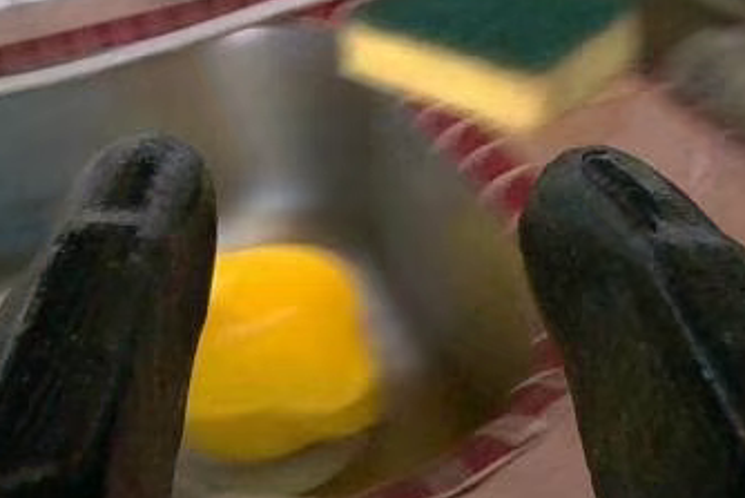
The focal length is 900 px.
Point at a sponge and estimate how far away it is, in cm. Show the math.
Position in the image: (507, 50)
Edges: (349, 24), (621, 73)
Size in pixels = √((621 − 349)² + (73 − 24)²) = 276 px
Physical size ≈ 11.1 cm
Depth = focal length × physical size ÷ size in pixels = 900 × 11.1 ÷ 276 = 36.2 cm
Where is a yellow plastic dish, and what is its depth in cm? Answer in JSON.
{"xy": [284, 371], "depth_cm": 38.9}
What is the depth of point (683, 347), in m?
0.067
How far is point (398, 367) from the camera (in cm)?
42.1
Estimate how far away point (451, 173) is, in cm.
34.4
